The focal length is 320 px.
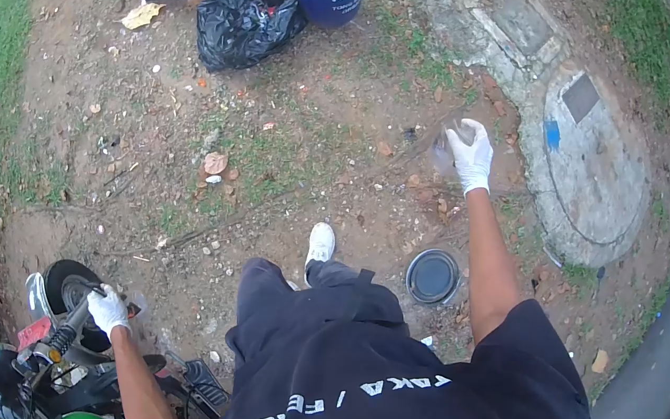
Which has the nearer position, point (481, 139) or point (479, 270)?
point (479, 270)

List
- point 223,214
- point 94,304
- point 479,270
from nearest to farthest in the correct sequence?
point 479,270, point 94,304, point 223,214

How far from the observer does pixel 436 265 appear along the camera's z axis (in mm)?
1560

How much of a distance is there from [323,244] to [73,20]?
2452mm

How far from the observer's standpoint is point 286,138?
5.006ft

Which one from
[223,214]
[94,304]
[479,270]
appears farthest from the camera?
[223,214]

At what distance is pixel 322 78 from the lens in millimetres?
1544

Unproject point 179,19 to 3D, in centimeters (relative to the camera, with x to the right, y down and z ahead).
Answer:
(-92.0, -116.5, 156.3)

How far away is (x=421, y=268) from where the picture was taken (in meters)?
1.553

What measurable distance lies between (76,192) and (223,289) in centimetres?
109.5

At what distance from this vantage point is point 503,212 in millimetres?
1604

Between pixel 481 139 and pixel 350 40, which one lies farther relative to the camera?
pixel 350 40

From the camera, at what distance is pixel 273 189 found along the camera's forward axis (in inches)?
59.50

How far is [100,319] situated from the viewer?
53.0cm

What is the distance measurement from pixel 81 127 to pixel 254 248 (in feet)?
4.401

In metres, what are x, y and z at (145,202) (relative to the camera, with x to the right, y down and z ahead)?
(-0.985, -0.018, 1.488)

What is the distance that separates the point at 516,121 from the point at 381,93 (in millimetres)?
802

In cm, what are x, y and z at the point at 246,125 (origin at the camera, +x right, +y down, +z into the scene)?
(-43.5, -41.7, 152.1)

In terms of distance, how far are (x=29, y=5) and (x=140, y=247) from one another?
272.7cm

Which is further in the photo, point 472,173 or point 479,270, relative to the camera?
point 472,173

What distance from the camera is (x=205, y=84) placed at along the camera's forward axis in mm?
1545

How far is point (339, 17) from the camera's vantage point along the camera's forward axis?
1.393 m

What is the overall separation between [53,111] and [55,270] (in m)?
1.190
